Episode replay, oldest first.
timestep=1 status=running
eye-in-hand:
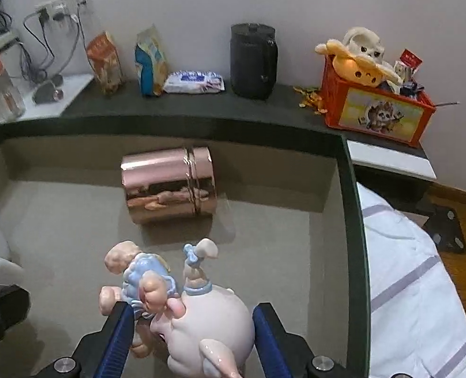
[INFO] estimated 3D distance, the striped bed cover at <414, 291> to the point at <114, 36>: 106 centimeters
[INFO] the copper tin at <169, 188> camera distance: 16 centimeters
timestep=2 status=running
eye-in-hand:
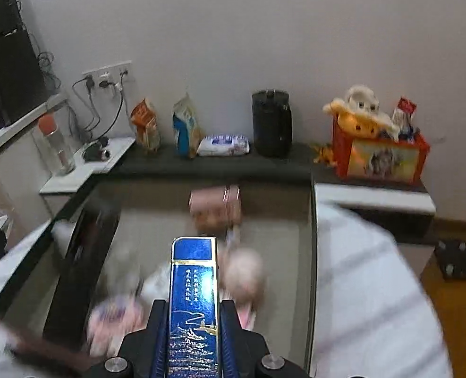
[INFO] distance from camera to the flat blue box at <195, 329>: 9 centimeters
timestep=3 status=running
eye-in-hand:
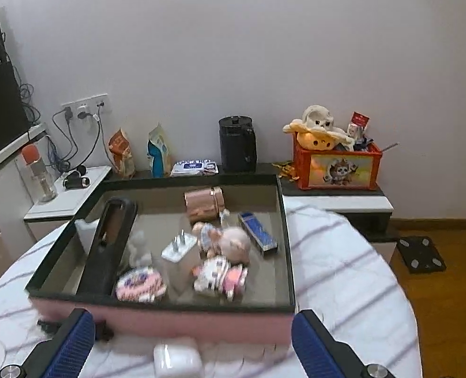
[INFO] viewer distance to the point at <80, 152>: 124 centimeters
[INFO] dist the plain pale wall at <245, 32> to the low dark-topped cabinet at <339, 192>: 70 centimeters
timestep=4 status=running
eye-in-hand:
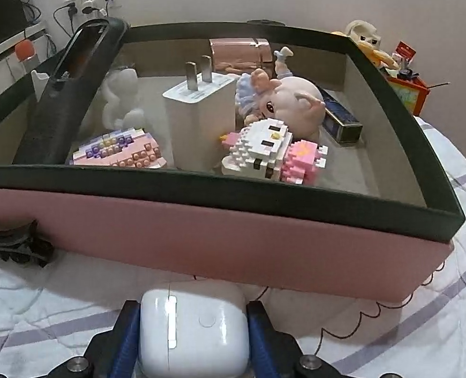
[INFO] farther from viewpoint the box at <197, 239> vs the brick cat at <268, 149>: the brick cat
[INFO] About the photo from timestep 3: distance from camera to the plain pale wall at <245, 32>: 101 centimeters
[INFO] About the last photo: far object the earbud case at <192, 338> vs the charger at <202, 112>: the charger
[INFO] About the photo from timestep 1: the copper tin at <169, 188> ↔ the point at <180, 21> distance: 87 centimeters
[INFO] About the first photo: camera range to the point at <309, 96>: 90 centimeters
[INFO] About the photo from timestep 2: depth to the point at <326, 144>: 112 centimeters
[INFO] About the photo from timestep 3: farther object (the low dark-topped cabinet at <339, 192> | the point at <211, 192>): the low dark-topped cabinet at <339, 192>
